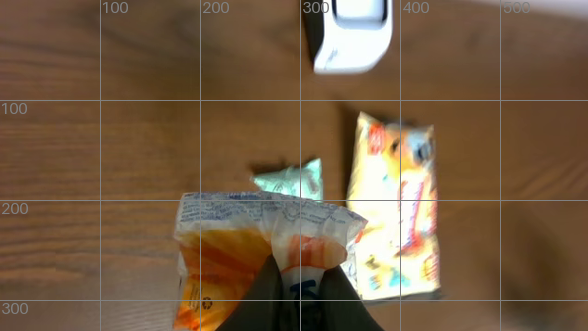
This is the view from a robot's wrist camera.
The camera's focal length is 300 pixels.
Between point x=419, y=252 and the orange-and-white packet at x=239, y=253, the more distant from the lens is point x=419, y=252.
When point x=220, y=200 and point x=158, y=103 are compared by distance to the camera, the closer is point x=220, y=200.
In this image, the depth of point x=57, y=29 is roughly 290 mm.
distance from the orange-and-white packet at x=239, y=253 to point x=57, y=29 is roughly 325 mm
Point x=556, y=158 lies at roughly 497 mm from the camera.
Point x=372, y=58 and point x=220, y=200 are 317 mm apart.
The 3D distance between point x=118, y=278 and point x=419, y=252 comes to 306 mm.
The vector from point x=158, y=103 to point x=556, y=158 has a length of 611 mm.
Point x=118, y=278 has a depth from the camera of 276 mm.
